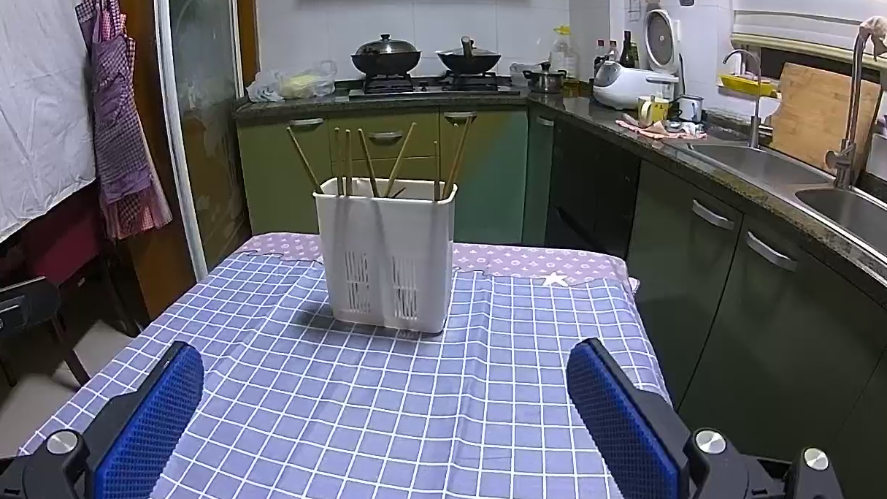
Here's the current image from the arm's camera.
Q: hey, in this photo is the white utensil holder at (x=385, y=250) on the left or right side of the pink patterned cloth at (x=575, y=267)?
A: left
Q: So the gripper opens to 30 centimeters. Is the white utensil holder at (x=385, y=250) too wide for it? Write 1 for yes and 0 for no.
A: 0
